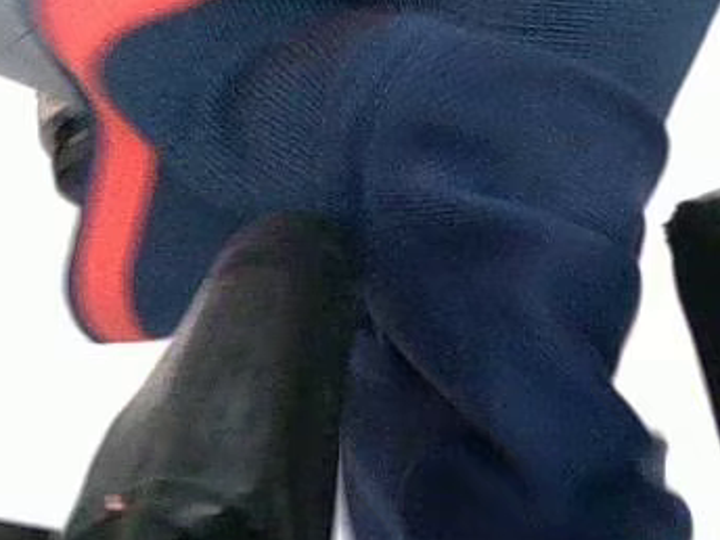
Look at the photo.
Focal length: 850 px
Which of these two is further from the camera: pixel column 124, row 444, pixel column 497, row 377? Pixel column 497, row 377
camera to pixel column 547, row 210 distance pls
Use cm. 9.3 cm
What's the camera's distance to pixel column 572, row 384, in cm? 9.0 cm
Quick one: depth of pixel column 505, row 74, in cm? 9.2 cm
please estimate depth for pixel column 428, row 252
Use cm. 9.2 cm
